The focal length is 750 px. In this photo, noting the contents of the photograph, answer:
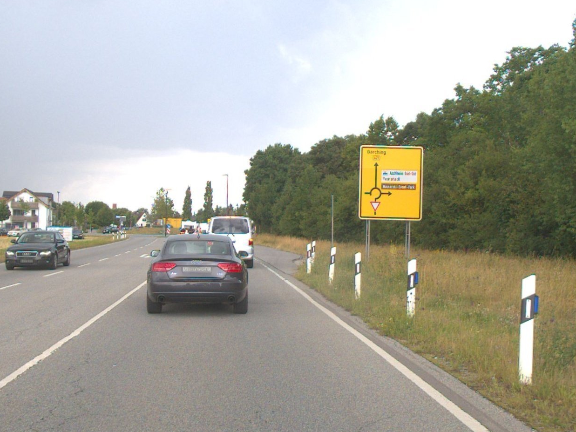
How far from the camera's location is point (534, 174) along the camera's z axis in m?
31.2

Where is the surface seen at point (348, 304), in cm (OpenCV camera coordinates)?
(118, 164, 1465)

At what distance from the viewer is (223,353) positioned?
9.11 metres

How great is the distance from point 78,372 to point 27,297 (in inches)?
369

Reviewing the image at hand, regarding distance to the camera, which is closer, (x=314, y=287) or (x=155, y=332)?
(x=155, y=332)

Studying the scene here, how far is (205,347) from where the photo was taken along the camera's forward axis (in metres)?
9.50

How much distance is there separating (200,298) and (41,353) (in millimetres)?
3886

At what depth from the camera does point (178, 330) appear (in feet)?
37.0

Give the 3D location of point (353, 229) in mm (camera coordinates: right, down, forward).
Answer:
(5374, 1047, 62230)

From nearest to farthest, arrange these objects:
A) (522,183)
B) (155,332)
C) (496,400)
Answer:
1. (496,400)
2. (155,332)
3. (522,183)

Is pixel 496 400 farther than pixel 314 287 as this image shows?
No

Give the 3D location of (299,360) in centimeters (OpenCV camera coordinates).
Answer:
(13, 158, 862)

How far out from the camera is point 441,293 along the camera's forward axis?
15969 mm

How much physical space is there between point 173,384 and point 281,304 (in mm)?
8315

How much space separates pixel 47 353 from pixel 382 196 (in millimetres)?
23605

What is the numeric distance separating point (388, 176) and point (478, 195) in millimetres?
9666

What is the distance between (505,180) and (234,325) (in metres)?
25.4

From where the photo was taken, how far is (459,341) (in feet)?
33.5

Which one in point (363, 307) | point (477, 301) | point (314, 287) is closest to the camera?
point (363, 307)

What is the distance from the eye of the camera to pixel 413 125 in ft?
256

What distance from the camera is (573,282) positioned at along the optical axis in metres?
16.9

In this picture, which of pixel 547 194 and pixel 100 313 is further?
pixel 547 194

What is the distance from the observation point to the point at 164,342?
9.96 m
